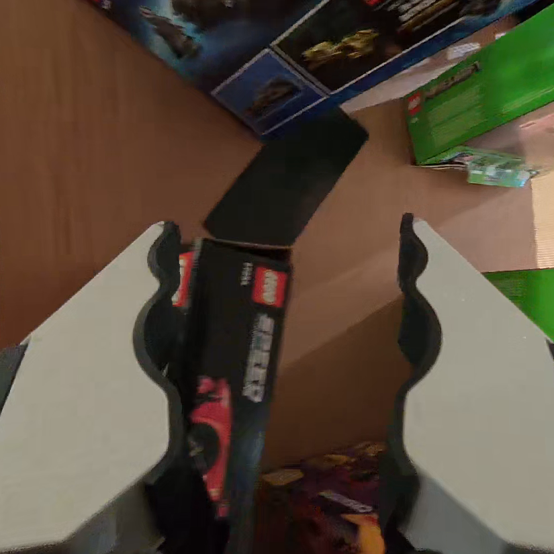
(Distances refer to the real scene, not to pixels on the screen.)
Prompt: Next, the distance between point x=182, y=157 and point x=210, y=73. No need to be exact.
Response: 67 mm

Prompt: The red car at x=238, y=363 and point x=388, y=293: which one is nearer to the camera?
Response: the red car at x=238, y=363

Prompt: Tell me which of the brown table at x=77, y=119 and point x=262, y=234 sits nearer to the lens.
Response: the brown table at x=77, y=119

